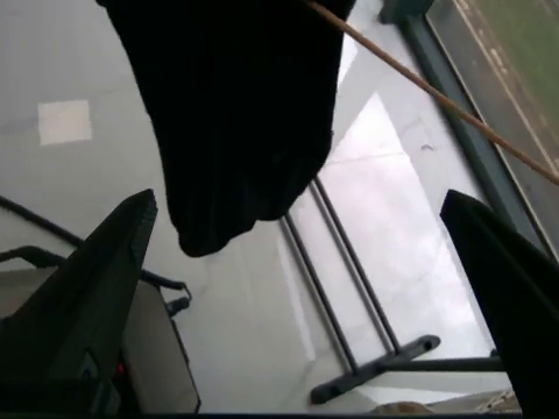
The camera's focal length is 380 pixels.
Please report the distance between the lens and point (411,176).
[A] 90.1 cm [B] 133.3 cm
B
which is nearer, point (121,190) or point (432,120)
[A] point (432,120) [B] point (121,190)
B
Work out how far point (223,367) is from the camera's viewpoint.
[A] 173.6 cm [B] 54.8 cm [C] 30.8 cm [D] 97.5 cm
D
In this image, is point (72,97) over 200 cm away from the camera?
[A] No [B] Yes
A
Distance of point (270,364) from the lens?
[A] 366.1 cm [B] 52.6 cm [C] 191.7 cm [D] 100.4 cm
D
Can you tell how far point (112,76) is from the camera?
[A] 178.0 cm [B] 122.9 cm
B
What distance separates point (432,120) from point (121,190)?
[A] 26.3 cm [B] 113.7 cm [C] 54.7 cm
B
